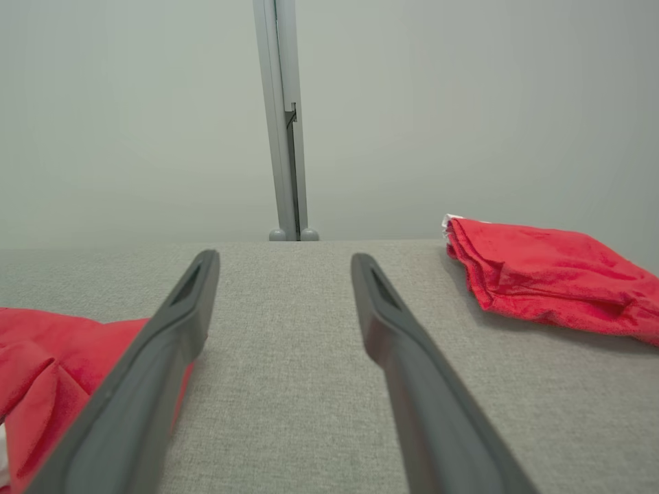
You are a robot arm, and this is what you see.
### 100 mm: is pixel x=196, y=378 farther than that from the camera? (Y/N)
Y

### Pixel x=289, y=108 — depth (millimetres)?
631

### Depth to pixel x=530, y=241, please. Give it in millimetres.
340

